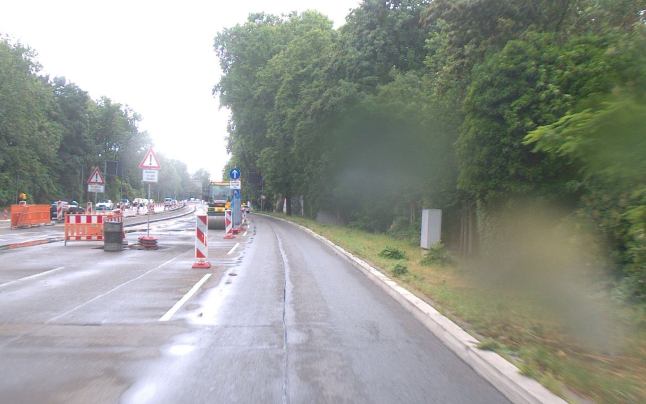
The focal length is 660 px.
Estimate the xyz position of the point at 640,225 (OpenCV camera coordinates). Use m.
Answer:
(4.07, 0.29, 8.55)

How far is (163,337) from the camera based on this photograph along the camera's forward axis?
25.0ft

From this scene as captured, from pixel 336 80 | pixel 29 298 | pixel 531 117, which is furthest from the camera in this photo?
pixel 336 80

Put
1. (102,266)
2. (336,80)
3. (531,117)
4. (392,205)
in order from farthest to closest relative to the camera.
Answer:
(336,80) → (392,205) → (102,266) → (531,117)

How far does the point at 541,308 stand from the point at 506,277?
590cm

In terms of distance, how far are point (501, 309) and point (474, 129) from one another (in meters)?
7.46

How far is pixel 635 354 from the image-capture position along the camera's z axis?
257 inches

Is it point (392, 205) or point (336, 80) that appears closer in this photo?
point (392, 205)

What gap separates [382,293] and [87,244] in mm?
14870

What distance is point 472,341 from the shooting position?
7.00m

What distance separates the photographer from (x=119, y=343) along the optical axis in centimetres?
725

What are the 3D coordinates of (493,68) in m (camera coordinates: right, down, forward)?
(3.86, -2.87, 15.10)

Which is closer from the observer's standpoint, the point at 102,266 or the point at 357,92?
the point at 102,266

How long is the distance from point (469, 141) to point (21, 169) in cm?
5878

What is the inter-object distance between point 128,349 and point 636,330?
18.5ft

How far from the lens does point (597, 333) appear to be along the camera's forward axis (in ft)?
23.9

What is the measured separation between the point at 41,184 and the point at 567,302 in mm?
73743

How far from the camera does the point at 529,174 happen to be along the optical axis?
14.8 meters

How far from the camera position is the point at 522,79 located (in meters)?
14.6

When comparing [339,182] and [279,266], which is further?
[339,182]

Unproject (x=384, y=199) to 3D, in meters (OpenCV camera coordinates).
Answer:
(3.16, -0.13, 34.21)

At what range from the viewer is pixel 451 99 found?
2072 centimetres

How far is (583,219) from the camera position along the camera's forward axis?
13241 mm
